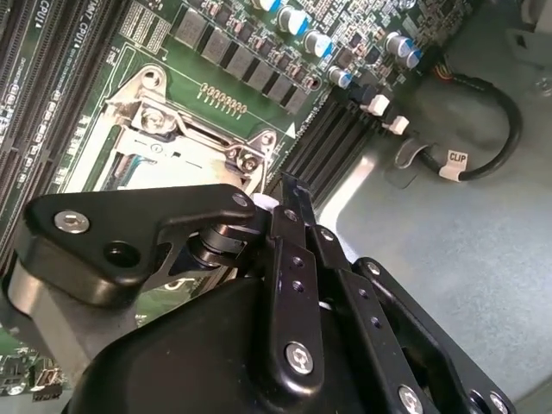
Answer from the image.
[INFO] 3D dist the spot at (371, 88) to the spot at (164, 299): 15.4 centimetres
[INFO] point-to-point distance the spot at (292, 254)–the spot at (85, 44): 9.1 centimetres
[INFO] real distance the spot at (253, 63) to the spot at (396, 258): 11.5 centimetres
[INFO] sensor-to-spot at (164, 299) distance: 19.2 centimetres
